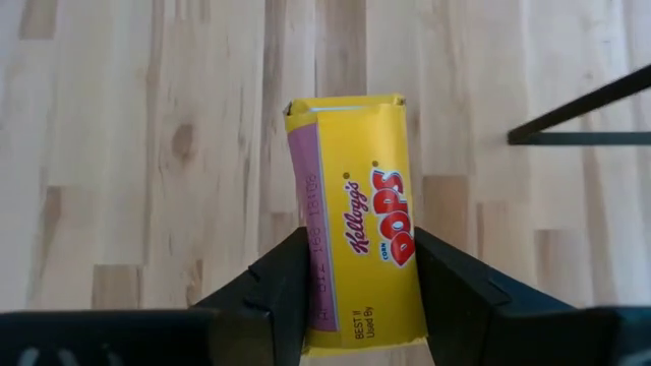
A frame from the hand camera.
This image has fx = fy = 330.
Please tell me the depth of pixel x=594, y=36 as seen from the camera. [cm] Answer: 28.3 centimetres.
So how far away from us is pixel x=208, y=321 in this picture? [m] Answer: 0.038 metres.
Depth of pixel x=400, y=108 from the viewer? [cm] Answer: 9.3 centimetres.
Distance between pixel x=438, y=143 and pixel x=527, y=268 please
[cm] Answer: 12.3 centimetres.
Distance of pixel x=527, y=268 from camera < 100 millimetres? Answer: No.
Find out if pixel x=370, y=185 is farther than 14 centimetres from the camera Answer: No.
